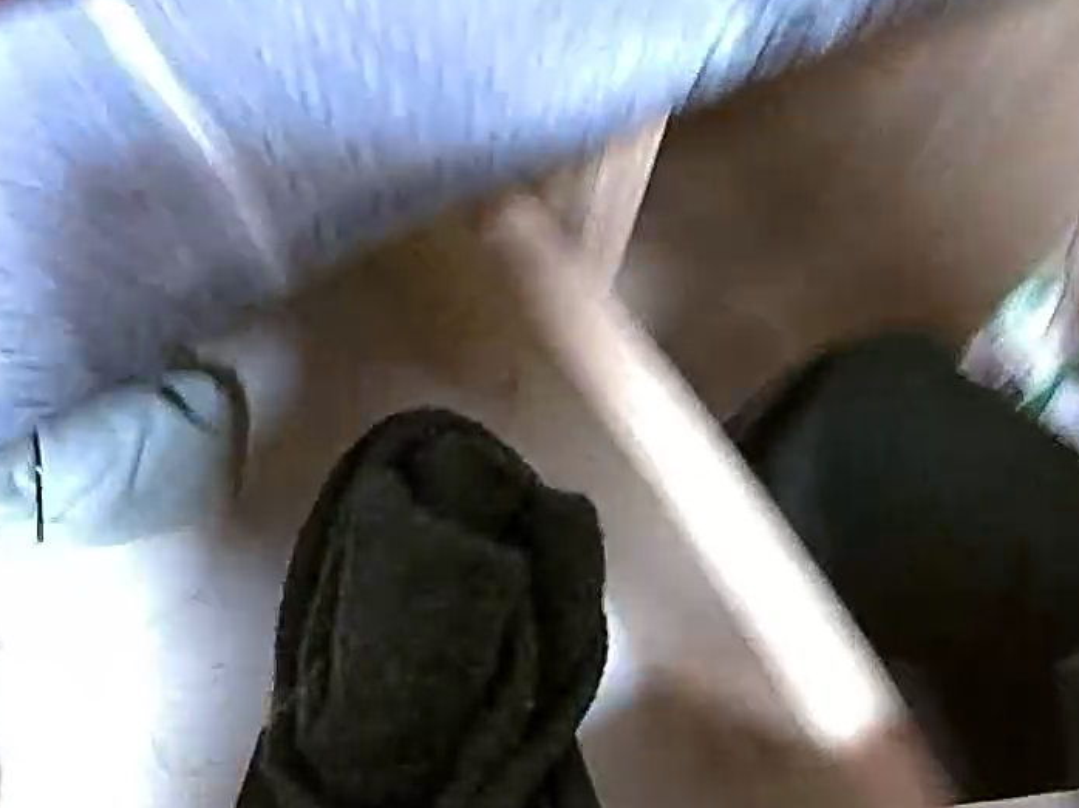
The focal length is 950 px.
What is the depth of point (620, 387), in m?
0.236
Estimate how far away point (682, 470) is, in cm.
22.8
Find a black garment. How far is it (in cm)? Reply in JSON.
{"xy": [438, 654], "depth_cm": 10.3}
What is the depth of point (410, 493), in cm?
11.2
